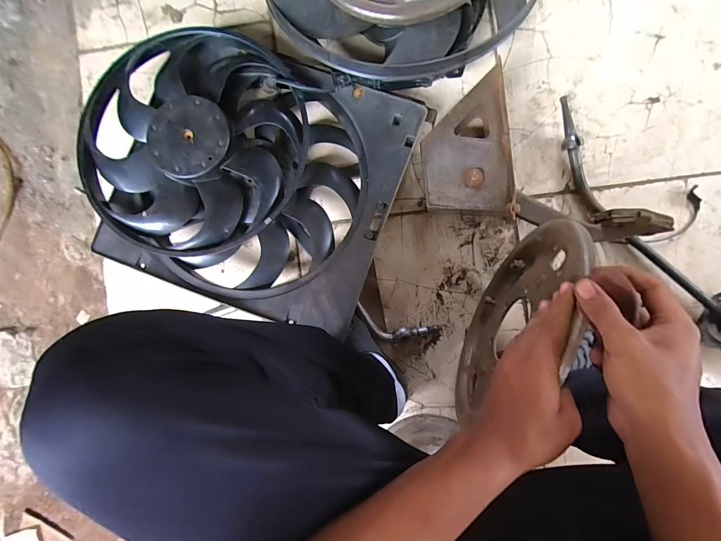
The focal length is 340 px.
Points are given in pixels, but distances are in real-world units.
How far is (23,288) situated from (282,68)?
614mm

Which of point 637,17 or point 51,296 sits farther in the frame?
point 51,296

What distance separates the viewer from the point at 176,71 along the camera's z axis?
532 millimetres

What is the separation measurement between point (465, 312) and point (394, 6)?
1.604 ft

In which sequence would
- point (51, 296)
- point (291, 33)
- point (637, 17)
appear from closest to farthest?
point (291, 33)
point (637, 17)
point (51, 296)

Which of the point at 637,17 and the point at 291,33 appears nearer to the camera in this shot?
the point at 291,33

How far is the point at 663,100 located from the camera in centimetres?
56.6

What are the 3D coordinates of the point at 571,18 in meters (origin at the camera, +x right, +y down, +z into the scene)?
(0.356, -0.426, 0.570)

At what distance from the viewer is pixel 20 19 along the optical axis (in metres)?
0.56

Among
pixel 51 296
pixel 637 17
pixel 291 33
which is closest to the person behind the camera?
pixel 291 33

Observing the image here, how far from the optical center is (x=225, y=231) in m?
0.54

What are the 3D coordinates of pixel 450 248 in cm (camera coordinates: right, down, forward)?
(16.3, -4.0, 61.3)

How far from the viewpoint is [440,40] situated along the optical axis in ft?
1.64

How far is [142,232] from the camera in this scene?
0.53m

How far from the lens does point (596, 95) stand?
57.5cm

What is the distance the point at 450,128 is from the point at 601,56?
299 mm

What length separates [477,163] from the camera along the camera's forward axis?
0.53 m

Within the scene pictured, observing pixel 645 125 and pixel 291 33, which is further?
pixel 645 125

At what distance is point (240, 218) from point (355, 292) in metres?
0.22

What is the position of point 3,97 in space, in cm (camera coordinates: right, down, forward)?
(-60.1, -29.2, 56.9)

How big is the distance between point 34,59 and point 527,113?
0.85 metres

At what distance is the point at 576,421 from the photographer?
0.941 ft

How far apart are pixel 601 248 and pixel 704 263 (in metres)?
0.17
